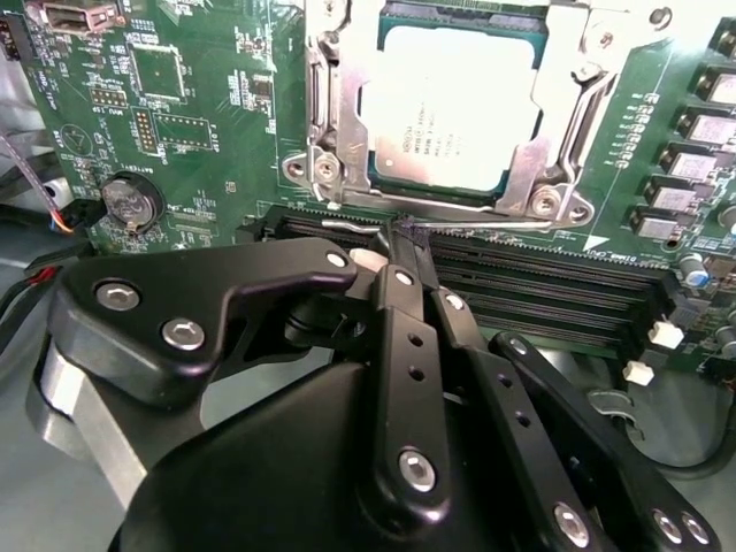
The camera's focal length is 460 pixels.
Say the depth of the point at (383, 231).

Maybe 14.3 cm.

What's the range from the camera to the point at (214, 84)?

Close to 14.3 cm.

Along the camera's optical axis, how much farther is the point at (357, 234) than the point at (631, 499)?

Close to 8.2 cm.

